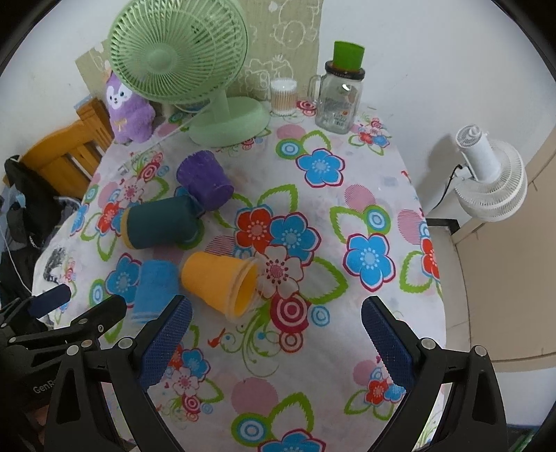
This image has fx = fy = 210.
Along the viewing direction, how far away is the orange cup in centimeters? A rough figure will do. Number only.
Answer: 20
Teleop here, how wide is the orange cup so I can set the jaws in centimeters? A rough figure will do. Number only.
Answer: 6
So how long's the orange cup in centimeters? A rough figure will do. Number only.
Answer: 9
